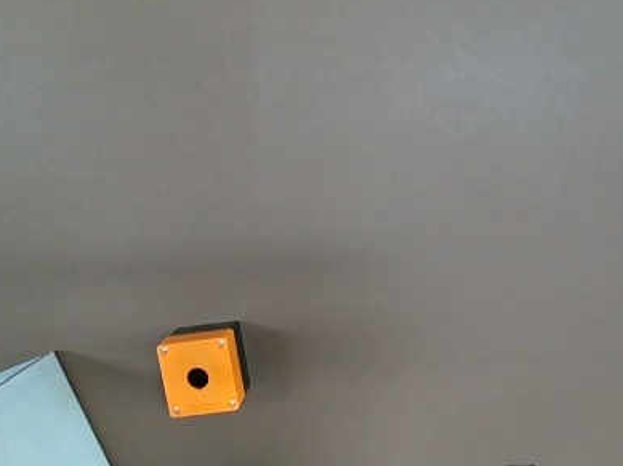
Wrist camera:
Measured in 3D, the distance from pixel (103, 241) to pixel (604, 415) is 57.7 cm.
The Euclidean distance from pixel (569, 244) to pixel (484, 431) measures 22.6 cm.
The range from the camera to pixel (253, 245) is 66.6 cm.
Pixel (103, 241) appears at a camera distance of 68.3 cm.
Pixel (482, 7) is at a depth of 60.5 cm.
The estimated depth of pixel (484, 431) from the camera is 66.7 cm.
Pixel (591, 24) sits 59.5 cm from the camera.
